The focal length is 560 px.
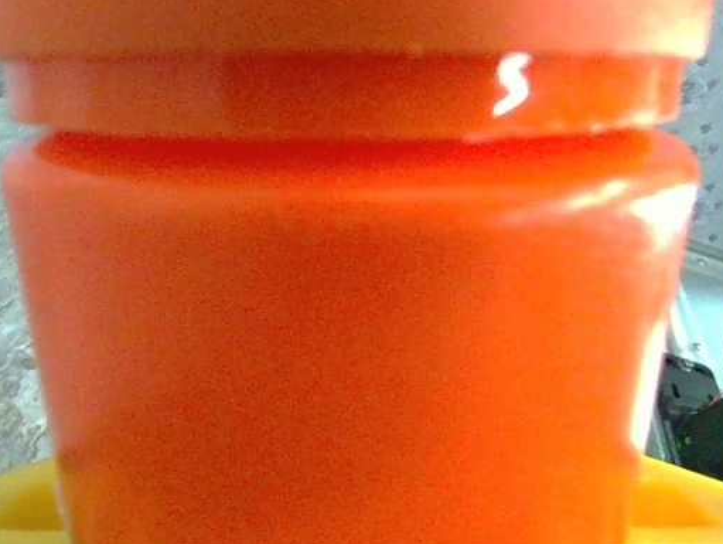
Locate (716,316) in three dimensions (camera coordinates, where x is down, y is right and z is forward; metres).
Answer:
(0.051, 0.412, 0.655)

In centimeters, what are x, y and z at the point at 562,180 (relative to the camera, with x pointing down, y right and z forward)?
(-0.8, 1.7, 4.7)

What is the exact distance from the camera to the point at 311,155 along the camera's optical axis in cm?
4.5

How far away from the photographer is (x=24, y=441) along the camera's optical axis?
0.35m

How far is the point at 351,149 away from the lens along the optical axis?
0.05 metres

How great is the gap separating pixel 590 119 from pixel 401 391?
0.098 feet

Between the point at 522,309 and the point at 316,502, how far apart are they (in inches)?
1.00

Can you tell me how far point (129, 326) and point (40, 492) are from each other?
0.121 ft

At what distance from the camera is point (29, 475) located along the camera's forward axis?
0.230 ft

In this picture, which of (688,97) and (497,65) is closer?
(497,65)

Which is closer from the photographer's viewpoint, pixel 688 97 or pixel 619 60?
pixel 619 60

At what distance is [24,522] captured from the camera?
66 mm

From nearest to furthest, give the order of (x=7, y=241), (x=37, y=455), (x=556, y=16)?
(x=556, y=16) → (x=37, y=455) → (x=7, y=241)

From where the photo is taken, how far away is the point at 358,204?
0.04m

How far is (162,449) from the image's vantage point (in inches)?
2.01

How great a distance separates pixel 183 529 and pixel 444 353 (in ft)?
0.10

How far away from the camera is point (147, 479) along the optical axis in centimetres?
5.2

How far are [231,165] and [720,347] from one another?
71.0 centimetres

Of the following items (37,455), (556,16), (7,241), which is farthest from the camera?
(7,241)

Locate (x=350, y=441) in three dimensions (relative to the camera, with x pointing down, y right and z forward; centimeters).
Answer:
(1.5, -0.1, 4.9)

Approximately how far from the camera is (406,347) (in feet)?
0.15

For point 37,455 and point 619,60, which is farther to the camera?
point 37,455

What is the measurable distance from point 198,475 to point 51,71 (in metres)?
0.04
